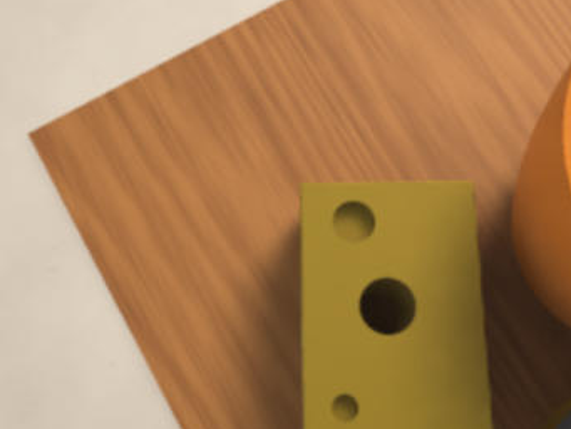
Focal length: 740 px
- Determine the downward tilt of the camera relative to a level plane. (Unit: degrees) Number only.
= 76
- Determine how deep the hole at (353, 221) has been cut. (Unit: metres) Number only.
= 0.005
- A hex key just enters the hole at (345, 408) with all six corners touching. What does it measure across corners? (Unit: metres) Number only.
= 0.008
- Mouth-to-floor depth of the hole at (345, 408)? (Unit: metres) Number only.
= 0.004
